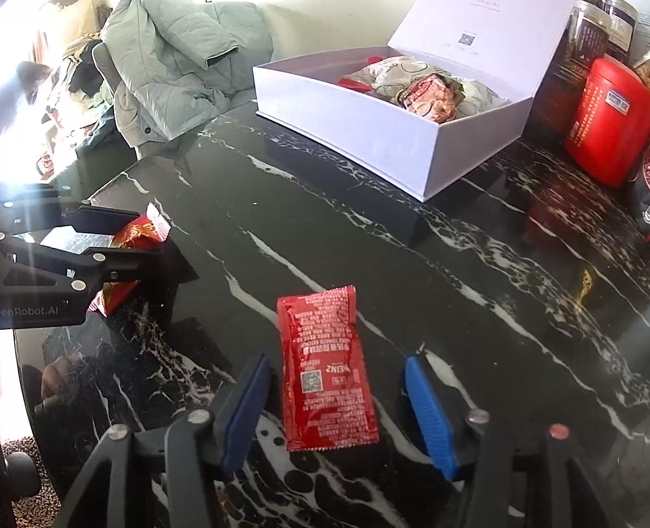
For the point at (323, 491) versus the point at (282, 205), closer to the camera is the point at (323, 491).
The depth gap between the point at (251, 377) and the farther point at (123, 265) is 3.5cm.
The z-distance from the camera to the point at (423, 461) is 9.6cm.
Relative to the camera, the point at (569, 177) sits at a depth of 22.8cm.
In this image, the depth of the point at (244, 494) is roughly 9.0cm.
